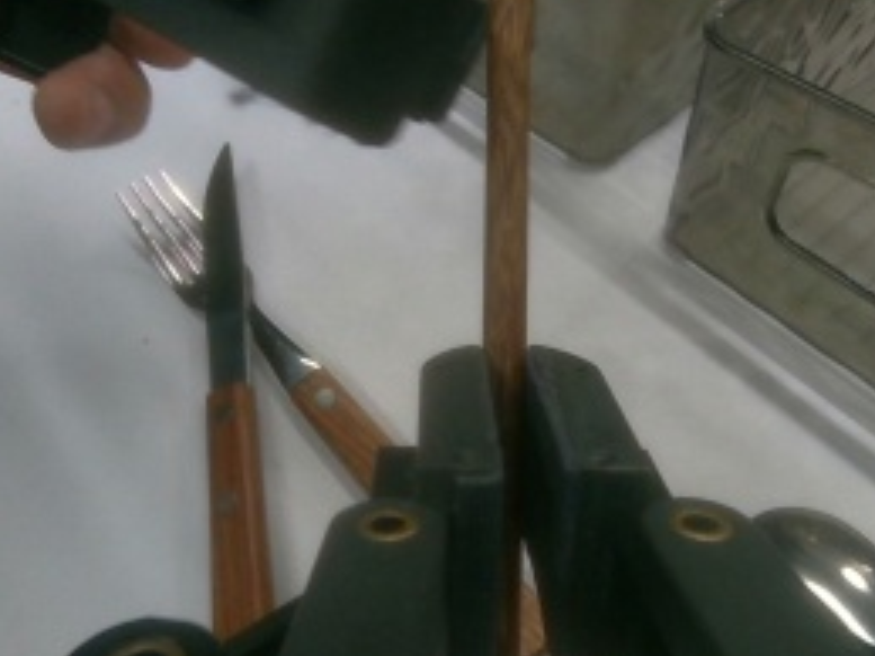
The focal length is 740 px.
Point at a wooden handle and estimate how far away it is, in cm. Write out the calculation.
Position in the image: (241, 586)
Opposite edges: (210, 512), (264, 510)
Size in pixels = sqrt((264 - 210)^2 + (512 - 510)^2) = 54 px
True size: about 1.4 cm
Distance from the camera = focal length * true size / size in pixels = 740 * 1.4 / 54 = 19.2 cm
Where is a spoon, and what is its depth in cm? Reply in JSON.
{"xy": [849, 576], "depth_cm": 18.0}
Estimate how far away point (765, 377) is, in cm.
21.5
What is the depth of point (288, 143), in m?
0.285
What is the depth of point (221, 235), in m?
0.250
